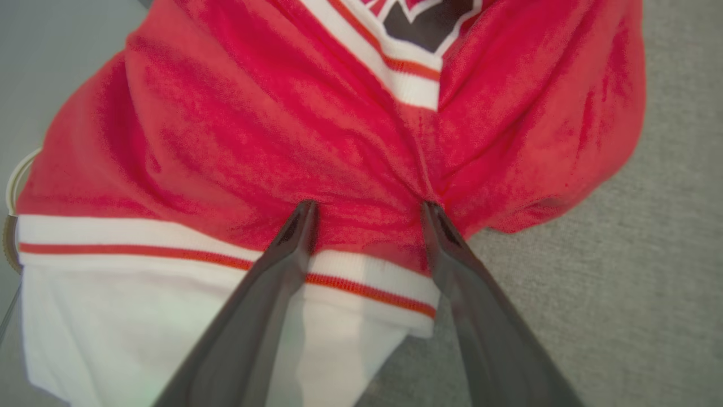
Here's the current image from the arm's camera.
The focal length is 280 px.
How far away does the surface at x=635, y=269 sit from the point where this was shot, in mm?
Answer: 79 mm
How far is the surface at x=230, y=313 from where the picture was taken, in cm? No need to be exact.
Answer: 6 cm
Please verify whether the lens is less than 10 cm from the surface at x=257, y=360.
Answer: yes
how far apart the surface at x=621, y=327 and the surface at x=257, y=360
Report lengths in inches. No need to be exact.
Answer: 4 in
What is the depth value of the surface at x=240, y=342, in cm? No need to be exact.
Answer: 6 cm
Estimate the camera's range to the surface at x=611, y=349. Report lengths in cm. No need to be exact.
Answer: 8 cm
